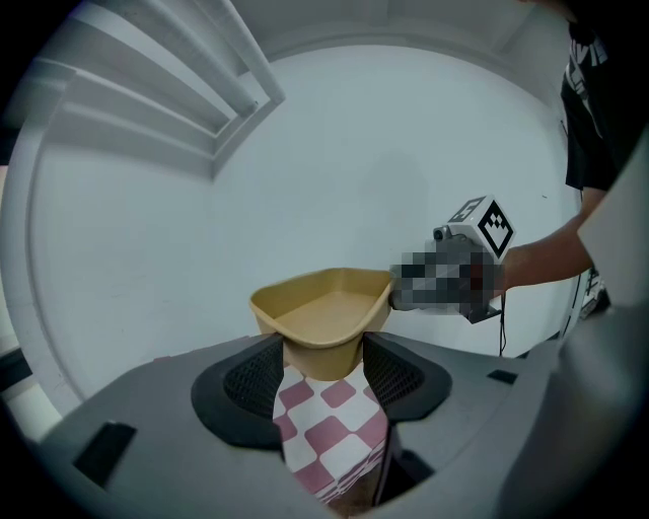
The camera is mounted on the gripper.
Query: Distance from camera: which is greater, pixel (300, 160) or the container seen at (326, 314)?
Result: pixel (300, 160)
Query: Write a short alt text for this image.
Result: A wrist-level view of black gripper jaws at a yellowish tub, with a person's arm reaching in from the right.
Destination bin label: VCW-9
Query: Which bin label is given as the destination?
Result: The destination bin label is VCW-9.
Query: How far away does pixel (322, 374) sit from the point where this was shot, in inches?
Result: 3.6
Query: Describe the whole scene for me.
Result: A gripper with black jaws is at a tan-yellow tub, with a pink and white checked surface below. On the right, a person in dark clothes reaches in with a device carrying a black and white marker cube, and part of it is pixelated. The background is a plain white wall with a white frame-like structure at the upper left.
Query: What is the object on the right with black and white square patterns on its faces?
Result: It is a white marker cube mounted on the device at the end of the person's arm.
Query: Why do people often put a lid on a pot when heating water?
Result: A lid traps heat and steam, so the water boils faster and uses less energy.
